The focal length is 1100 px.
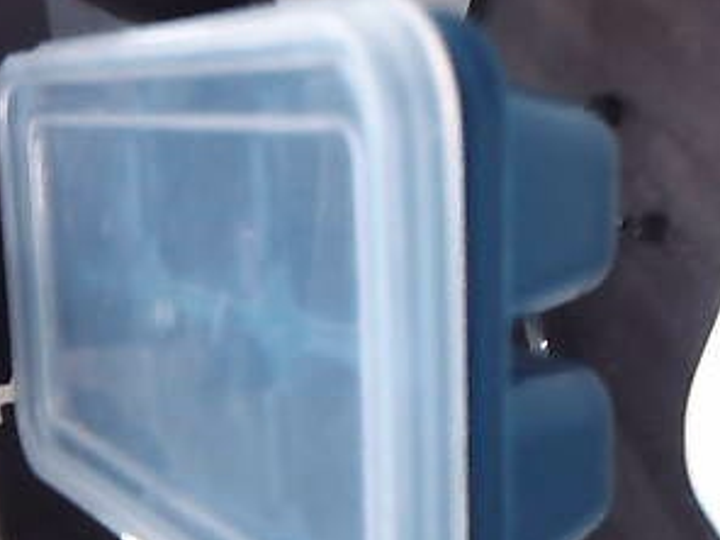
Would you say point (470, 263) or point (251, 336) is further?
point (251, 336)

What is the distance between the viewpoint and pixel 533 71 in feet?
9.929

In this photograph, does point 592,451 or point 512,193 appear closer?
point 512,193

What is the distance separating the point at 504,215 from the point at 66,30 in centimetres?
13.3

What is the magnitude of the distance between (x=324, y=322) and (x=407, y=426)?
16 millimetres

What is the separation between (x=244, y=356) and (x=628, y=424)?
208.7 centimetres

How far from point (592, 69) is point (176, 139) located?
8.493ft

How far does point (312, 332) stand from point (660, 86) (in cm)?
225.7

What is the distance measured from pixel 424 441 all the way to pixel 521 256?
0.077 ft

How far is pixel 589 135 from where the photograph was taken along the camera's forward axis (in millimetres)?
122

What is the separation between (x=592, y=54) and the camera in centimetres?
263.4

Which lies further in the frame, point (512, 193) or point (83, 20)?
point (83, 20)

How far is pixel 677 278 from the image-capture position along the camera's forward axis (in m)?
2.038

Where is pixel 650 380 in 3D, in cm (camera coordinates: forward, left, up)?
(207.3, -55.3, -21.0)

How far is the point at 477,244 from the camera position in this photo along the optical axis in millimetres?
100

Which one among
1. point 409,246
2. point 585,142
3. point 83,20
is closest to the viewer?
point 409,246

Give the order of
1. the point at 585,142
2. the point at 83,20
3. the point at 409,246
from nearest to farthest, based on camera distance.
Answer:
the point at 409,246
the point at 585,142
the point at 83,20

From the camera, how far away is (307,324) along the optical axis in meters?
0.111

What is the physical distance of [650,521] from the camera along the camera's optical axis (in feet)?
6.472

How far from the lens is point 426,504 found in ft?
0.322

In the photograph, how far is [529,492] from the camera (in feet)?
0.369

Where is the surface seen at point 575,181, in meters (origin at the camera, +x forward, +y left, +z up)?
(0.120, -0.023, 0.010)

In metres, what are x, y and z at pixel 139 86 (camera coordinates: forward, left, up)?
(0.142, 0.027, 0.023)
